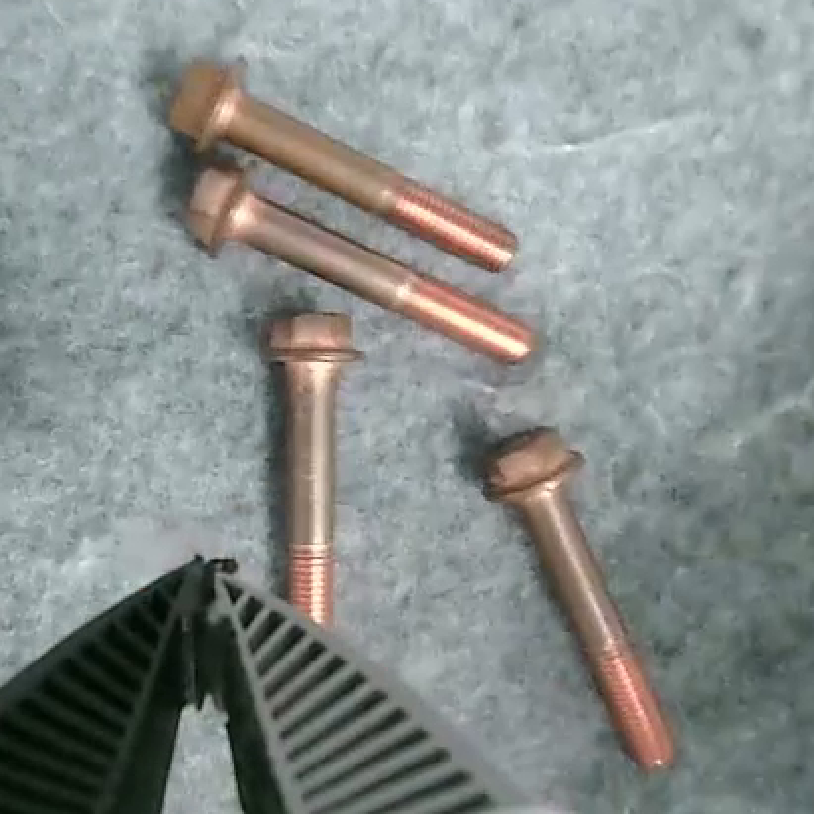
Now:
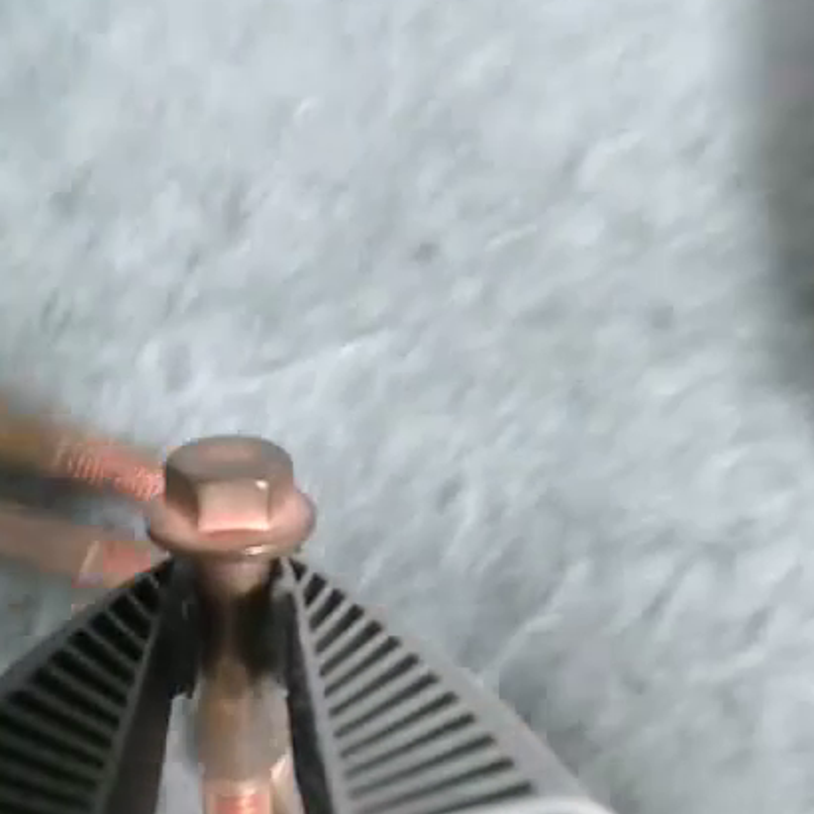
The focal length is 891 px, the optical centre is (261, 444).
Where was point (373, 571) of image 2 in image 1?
[648, 337]
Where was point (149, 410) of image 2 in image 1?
[464, 160]
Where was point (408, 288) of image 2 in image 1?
[726, 70]
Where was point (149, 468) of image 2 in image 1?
[462, 214]
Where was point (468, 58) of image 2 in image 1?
out of view
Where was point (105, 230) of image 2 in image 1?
out of view
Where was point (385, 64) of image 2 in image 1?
out of view
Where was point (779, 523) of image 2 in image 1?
out of view
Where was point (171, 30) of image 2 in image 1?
out of view
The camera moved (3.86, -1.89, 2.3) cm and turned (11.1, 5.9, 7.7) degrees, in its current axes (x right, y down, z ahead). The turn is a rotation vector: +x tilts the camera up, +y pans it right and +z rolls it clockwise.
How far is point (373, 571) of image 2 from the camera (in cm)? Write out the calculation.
In image 1: (648, 337)
Lens distortion: small
With the camera's turn undone = (648, 337) rotated by (-11.1, -5.9, -7.7) degrees = (535, 468)
Parallax in x = 535 - 373 = 162 px
Pixels from centre = 535 - 261 = 274 px
Depth = (focal length * move right - pixels from centre * move ahead) / parallax = (891 * 3.86 - 274 * 2.3) / 162 = (3439.26 - 630.2) / 162 = 2809.06 / 162 = 17.3 cm
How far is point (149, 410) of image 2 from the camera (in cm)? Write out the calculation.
In image 1: (464, 160)
Lens distortion: small
With the camera's turn undone = (464, 160) rotated by (-11.1, -5.9, -7.7) degrees = (337, 327)
Parallax in x = 337 - 149 = 188 px
Pixels from centre = 337 - 261 = 76 px
Depth = (focal length * move right - pixels from centre * move ahead) / parallax = (891 * 3.86 - 76 * 2.3) / 188 = (3439.26 - 174.8) / 188 = 3264.46 / 188 = 17.4 cm
